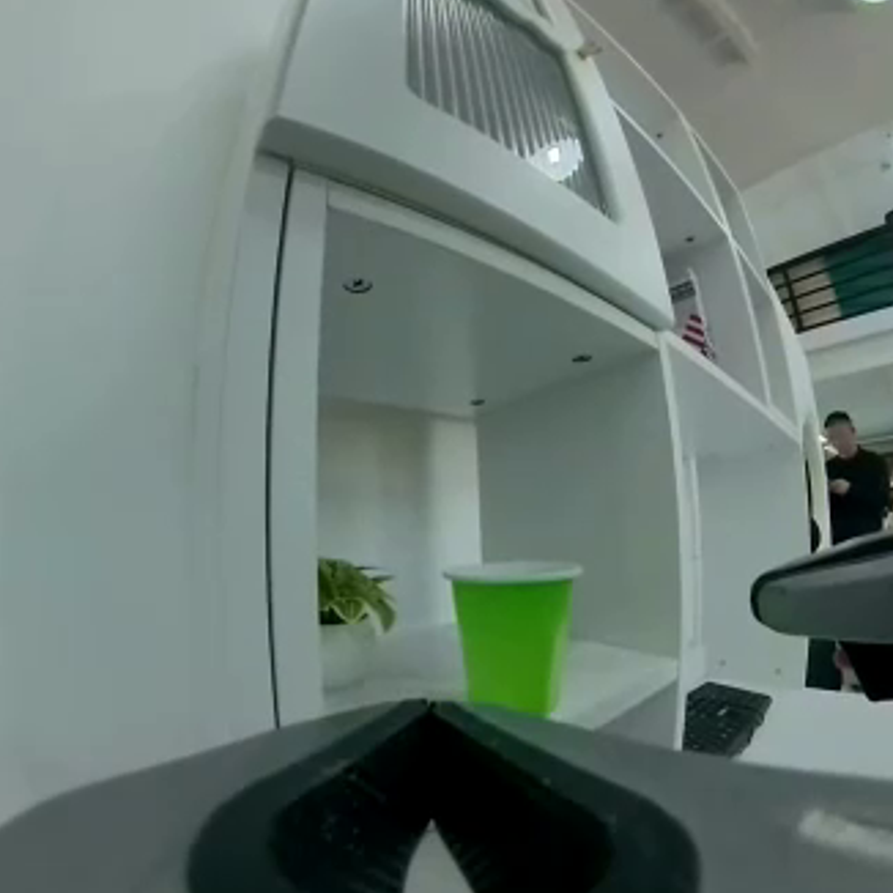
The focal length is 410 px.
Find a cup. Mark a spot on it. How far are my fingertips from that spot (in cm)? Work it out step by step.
Where the fingertips would meet: at (451, 686), depth ≈ 11.0 cm
Cup: at (516, 634), depth ≈ 18.3 cm
Ahead = object depth - fingertip depth = 18.3 - 11.0 = 7.3 cm
Right of the fingertips ≈ 3.5 cm
Down from the fingertips ≈ 1.0 cm
Straight-line distance = √(ahead² + right² + down²) = √(7.3² + 3.5² + 1.0²) = 8.2 cm
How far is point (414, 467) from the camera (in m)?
0.508
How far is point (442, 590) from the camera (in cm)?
51.2
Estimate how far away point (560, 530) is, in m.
0.351
